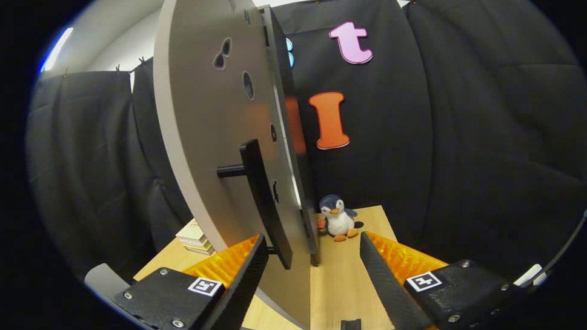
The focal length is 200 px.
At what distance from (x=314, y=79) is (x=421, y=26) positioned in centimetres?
66.3

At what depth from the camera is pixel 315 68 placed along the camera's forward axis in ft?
2.63

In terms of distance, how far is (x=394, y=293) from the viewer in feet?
0.23

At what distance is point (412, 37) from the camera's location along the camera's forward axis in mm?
621

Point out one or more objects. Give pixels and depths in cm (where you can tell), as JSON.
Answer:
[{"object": "toy penguin", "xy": [338, 218], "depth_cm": 70.2}, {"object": "bench", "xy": [341, 286], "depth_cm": 47.5}, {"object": "shoe cabinet door", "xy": [208, 129]}]

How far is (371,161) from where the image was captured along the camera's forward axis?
0.89 m

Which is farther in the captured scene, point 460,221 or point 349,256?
point 460,221

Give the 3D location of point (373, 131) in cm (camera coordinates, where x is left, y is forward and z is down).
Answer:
(-36.5, 84.4, -17.3)

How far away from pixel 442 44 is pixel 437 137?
0.54 meters

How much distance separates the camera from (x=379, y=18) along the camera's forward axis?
63.3cm

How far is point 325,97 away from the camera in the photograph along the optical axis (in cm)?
84.1

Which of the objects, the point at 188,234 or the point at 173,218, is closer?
the point at 188,234

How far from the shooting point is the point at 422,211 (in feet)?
2.93

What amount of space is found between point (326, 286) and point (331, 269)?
8.2cm

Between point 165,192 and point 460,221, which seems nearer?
point 460,221

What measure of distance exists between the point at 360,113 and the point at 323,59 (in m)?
0.34

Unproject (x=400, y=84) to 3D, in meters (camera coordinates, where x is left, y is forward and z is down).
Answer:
(-0.480, 0.738, -0.419)

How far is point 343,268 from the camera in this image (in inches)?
21.64
